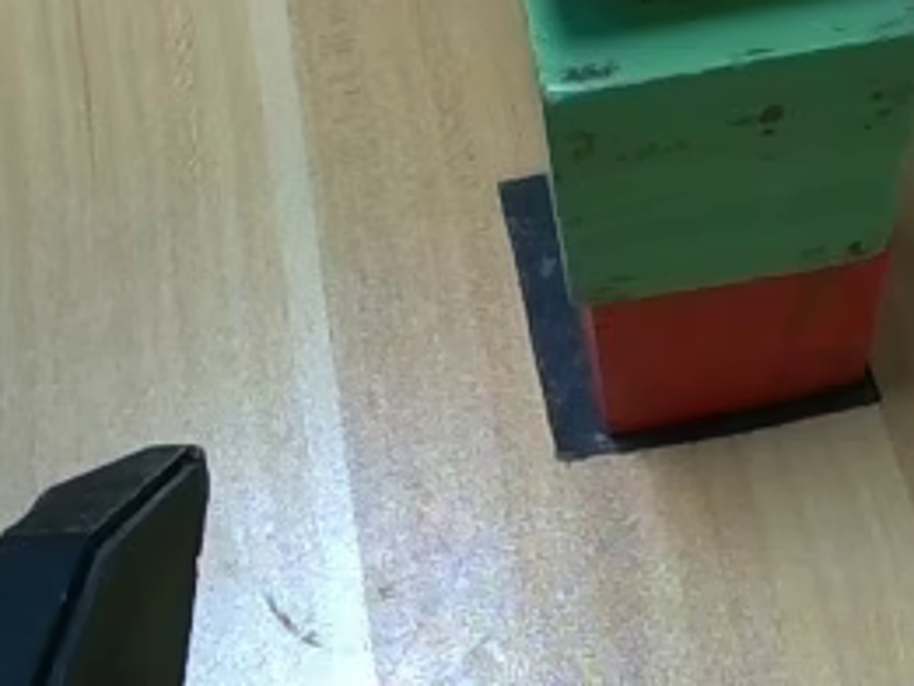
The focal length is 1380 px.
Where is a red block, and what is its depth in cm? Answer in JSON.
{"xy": [737, 348], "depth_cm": 19.1}
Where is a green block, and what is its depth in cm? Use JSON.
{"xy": [716, 113], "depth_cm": 14.7}
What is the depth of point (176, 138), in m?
0.25
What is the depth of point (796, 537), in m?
0.20
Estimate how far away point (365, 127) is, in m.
0.24
